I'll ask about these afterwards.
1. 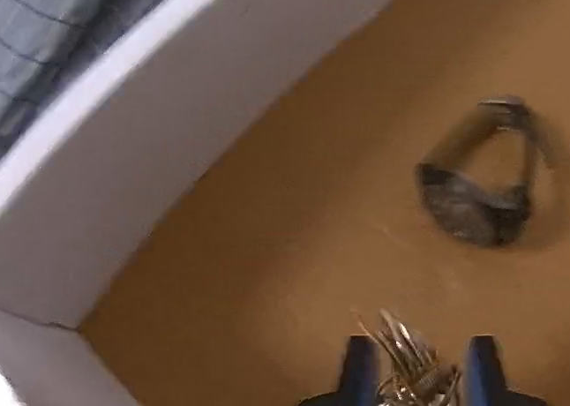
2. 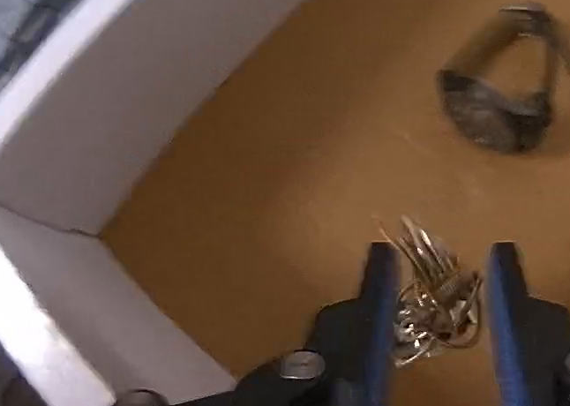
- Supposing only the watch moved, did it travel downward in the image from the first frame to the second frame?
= no
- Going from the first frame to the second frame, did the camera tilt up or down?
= down
